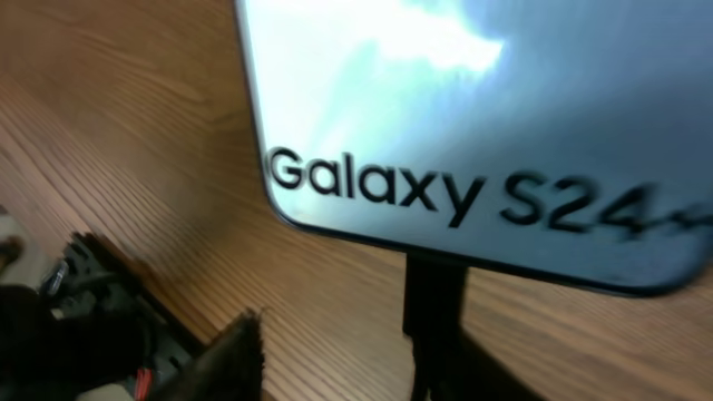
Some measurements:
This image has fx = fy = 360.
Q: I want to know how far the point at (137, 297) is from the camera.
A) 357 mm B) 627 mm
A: A
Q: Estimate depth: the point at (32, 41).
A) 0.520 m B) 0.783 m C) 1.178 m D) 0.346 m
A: A
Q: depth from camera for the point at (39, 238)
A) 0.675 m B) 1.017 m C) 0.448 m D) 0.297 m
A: C
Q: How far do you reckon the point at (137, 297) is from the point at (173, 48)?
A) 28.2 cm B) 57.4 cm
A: A
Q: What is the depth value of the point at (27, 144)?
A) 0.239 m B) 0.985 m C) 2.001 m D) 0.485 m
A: D
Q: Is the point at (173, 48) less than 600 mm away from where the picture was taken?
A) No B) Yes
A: B
